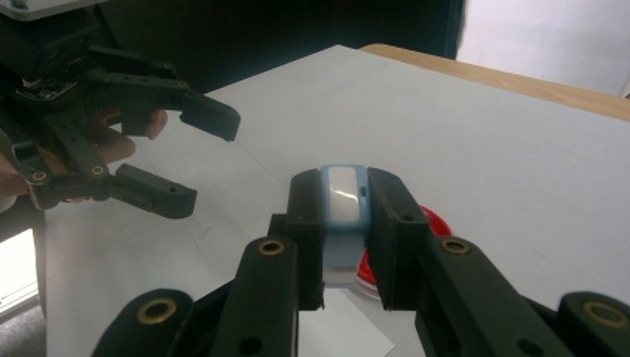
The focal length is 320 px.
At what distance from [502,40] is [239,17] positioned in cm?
119.3

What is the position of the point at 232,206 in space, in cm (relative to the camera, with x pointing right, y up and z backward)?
(-7.3, -2.5, -29.0)

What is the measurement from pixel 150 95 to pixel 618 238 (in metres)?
0.325

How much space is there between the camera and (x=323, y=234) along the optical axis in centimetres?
7.8

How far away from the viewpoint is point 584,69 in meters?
1.343

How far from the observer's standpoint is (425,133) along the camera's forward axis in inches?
13.44

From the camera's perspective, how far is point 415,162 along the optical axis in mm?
305

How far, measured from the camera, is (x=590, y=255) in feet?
0.682

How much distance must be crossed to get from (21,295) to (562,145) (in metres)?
1.498

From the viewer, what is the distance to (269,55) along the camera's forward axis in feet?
3.893

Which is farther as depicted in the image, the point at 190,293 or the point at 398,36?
the point at 398,36

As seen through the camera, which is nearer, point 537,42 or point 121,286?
point 121,286

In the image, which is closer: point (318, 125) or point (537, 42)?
point (318, 125)

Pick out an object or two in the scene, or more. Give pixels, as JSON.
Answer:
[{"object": "dish", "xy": [434, 219]}]

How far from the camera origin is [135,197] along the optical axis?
164 millimetres

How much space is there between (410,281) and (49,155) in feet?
0.609

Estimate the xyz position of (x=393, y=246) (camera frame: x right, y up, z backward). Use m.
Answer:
(0.018, -0.016, -0.074)

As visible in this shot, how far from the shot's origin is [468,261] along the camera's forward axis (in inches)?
2.56
